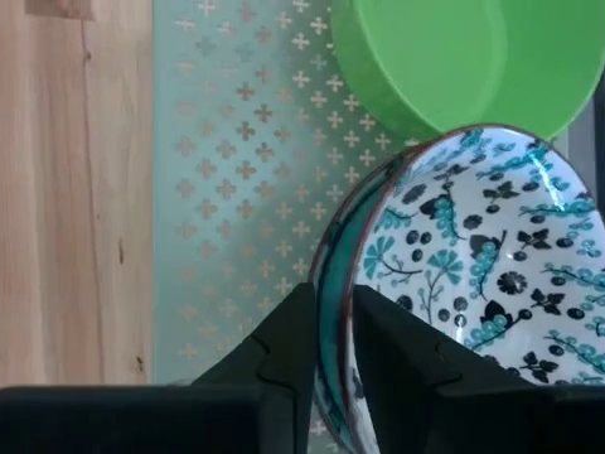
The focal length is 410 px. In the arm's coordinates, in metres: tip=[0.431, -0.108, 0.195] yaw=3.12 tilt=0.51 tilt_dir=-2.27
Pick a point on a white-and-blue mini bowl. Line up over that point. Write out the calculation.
White-and-blue mini bowl: at (482, 270)
Going straight down, the gripper lands at: (270, 280)
Error right in the image: about 0.070 m
Error up in the image: about 0.006 m
Image right, in the arm's axes = (cos(yaw), sin(yaw)) = (cos(3.12), sin(3.12)) = (-1.000, 0.022)
Image up, in the arm's axes = (-sin(yaw), cos(yaw)) = (-0.022, -1.000)
Move = error right * image right + error up * image up = 0.070 * (-1.000, 0.022) + 0.006 * (-0.022, -1.000) = (-0.070, -0.004) m
Goal = tip + move = (0.431, -0.108) + (-0.070, -0.004) = (0.361, -0.112) m
Distance to move = sqrt((-0.070)^2 + (-0.004)^2) = 0.070 m
Lined up before moving (within 0.02 m)? 0.070 >= 0.02, so no
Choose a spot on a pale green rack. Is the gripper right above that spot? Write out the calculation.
Pale green rack: at (231, 189)
Going straight down, the gripper lands at: (270, 280)
Error right in the image: about -0.017 m
Error up in the image: about 0.036 m
Image right, in the arm's axes = (cos(yaw), sin(yaw)) = (cos(3.12), sin(3.12)) = (-1.000, 0.022)
Image up, in the arm's axes = (-sin(yaw), cos(yaw)) = (-0.022, -1.000)
Move = error right * image right + error up * image up = -0.017 * (-1.000, 0.022) + 0.036 * (-0.022, -1.000) = (0.016, -0.036) m
Goal = tip + move = (0.431, -0.108) + (0.016, -0.036) = (0.447, -0.144) m
Distance to move = sqrt(0.016^2 + (-0.036)^2) = 0.039 m
Lined up (within 0.02 m)? 0.039 >= 0.02, so no
